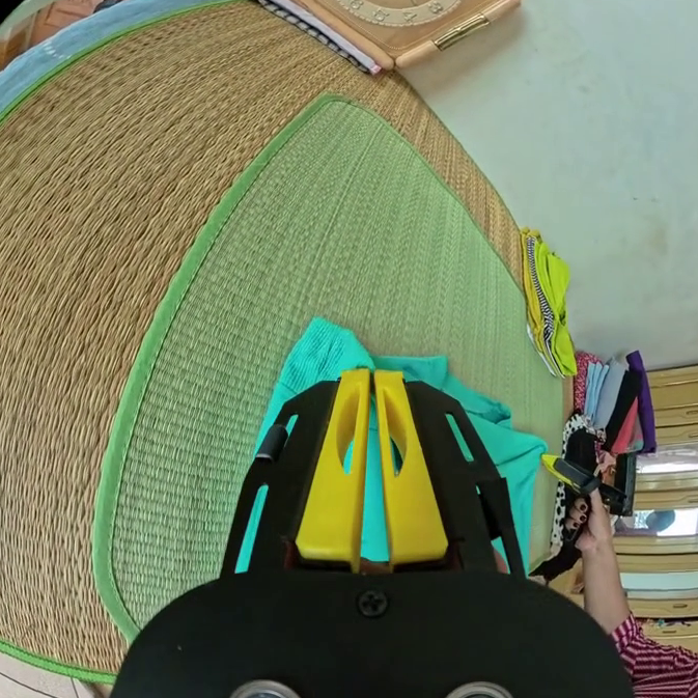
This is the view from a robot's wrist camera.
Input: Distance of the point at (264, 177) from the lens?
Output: about 9.9 inches
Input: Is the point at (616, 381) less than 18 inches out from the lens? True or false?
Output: false
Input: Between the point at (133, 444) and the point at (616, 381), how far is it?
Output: about 63.0 inches
